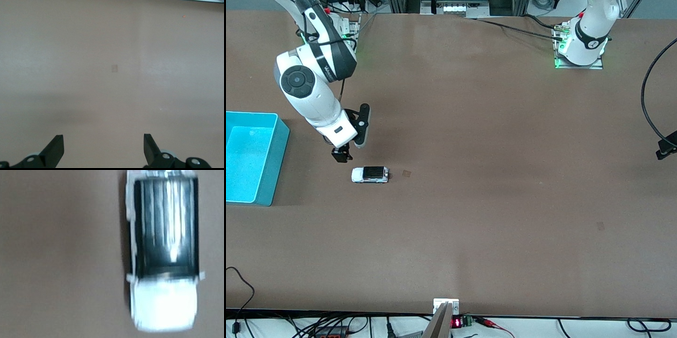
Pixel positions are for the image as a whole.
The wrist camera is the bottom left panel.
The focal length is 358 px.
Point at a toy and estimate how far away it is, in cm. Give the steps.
Pixel: (165, 255)
Opposite edges: (130, 245), (198, 244)
Span in pixels = sqrt((198 - 130)^2 + (245 - 244)^2) = 68 px
Physical span ≈ 4.8 cm
Depth = focal length * physical span / span in pixels = 358 * 4.8 / 68 = 25.3 cm
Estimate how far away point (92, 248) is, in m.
0.290
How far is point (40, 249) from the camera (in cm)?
29.0
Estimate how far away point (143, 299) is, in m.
0.261
